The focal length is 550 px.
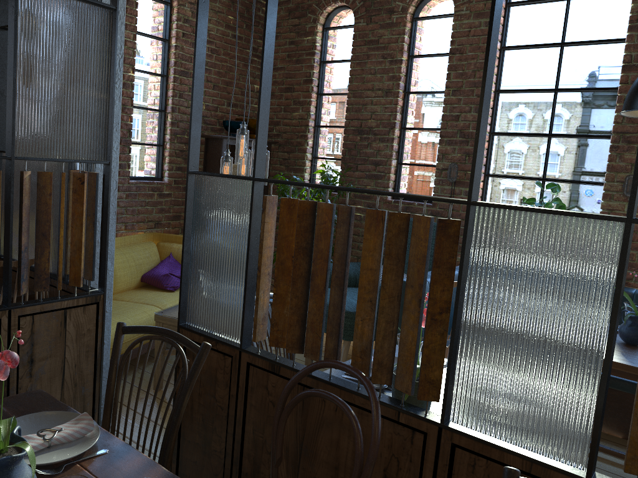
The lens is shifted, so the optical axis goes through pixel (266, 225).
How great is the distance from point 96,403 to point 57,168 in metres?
1.14

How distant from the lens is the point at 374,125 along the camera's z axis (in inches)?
193

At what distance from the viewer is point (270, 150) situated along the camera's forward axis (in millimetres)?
5484

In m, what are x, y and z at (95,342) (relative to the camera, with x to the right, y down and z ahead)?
(-0.78, 0.54, 2.52)

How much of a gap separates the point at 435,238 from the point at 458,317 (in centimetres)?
21

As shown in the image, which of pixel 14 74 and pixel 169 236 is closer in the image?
pixel 14 74

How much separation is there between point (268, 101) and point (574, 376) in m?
1.19

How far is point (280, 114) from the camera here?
557 centimetres

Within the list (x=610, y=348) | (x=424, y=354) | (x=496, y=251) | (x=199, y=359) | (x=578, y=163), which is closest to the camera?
(x=610, y=348)

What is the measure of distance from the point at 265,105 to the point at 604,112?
3.32m

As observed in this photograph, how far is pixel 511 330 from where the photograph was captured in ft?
4.47

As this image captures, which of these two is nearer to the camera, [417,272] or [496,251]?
[496,251]

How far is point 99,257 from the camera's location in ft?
8.26

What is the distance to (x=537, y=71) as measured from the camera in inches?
169

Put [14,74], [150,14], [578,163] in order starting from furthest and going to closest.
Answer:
[150,14] > [578,163] > [14,74]

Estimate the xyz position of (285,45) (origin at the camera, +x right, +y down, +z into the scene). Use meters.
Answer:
(0.18, -1.80, 5.49)

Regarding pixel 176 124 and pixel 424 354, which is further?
pixel 176 124

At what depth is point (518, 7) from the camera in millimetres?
4357

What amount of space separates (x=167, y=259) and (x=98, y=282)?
1856 mm

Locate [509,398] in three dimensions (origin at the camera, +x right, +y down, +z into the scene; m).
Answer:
(0.61, 0.43, 1.37)

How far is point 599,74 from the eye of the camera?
4.02m

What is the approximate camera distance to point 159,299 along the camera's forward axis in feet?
13.5

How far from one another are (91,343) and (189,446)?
703 mm
